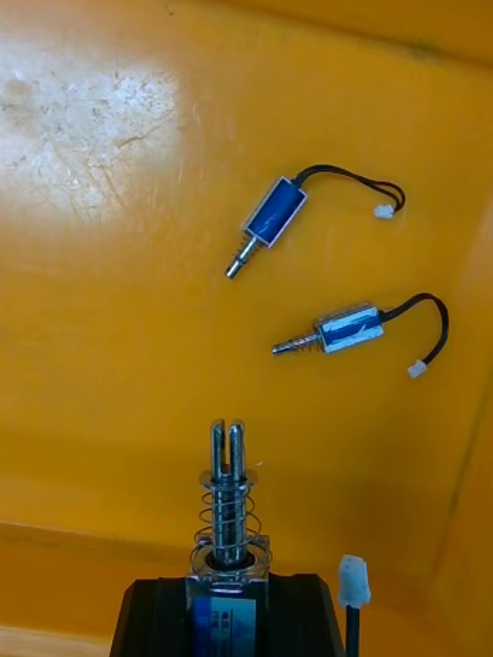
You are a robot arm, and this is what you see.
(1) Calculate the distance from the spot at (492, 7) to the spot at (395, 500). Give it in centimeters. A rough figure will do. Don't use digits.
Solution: Twenty-three centimetres
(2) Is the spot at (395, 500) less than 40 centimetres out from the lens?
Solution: Yes
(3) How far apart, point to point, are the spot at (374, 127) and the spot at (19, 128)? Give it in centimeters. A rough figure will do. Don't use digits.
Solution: Sixteen centimetres
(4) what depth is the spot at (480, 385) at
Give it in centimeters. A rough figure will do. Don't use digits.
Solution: Twenty-nine centimetres
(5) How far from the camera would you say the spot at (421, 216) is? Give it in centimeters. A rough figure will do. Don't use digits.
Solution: Twenty-seven centimetres
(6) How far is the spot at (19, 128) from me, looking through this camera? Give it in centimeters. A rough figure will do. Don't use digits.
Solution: Twenty-five centimetres
